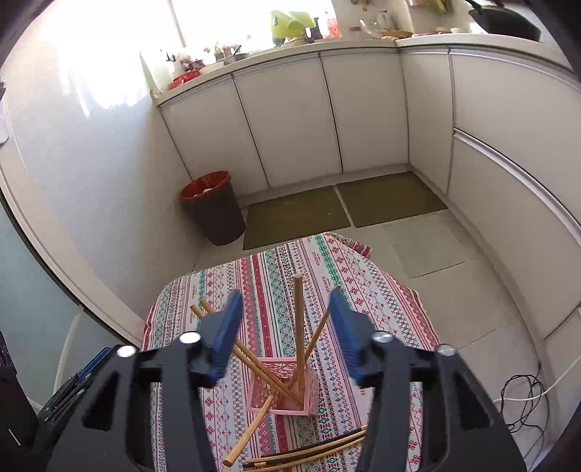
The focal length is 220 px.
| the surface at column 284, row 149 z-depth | 41 inches |
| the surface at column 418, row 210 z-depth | 36 inches |
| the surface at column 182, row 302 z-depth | 20 inches |
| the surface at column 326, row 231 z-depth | 38 inches |
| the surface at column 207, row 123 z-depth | 37 inches |
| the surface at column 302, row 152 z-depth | 42 inches |
